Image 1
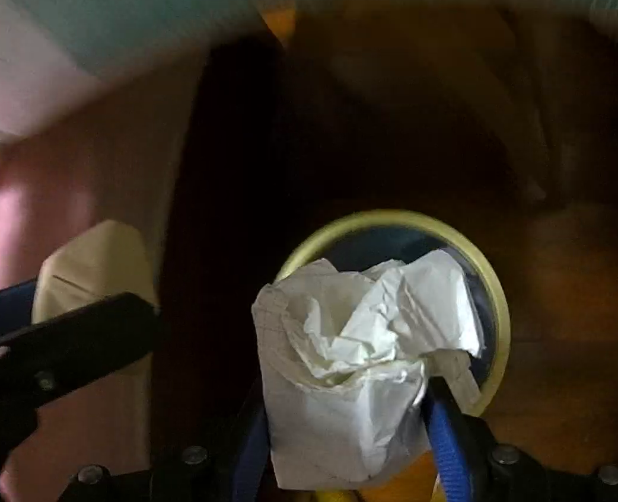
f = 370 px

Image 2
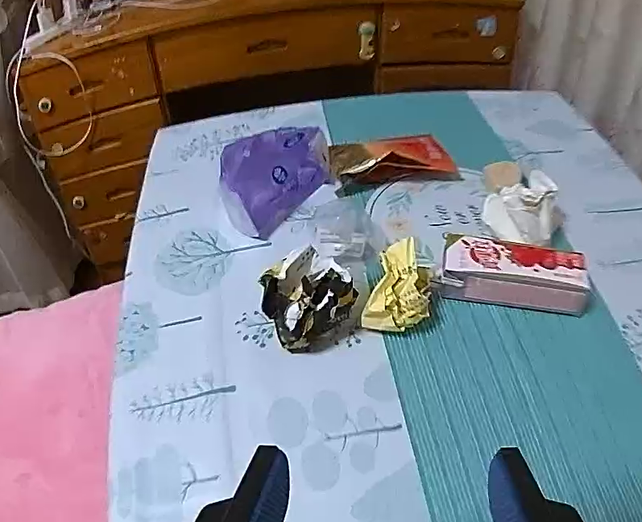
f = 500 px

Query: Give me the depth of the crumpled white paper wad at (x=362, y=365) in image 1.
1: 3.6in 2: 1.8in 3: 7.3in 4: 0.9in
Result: 1
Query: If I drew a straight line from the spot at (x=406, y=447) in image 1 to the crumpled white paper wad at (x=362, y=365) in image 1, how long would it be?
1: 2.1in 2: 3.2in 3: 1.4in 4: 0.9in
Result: 3
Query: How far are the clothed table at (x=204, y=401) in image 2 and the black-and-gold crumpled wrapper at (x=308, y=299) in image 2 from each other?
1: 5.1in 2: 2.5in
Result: 1
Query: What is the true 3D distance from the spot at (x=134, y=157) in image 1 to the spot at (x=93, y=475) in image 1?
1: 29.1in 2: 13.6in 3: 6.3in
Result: 2
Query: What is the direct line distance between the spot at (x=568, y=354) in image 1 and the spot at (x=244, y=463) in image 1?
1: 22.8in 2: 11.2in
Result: 1
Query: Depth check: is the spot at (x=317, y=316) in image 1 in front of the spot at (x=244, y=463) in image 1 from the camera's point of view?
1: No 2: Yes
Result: 1
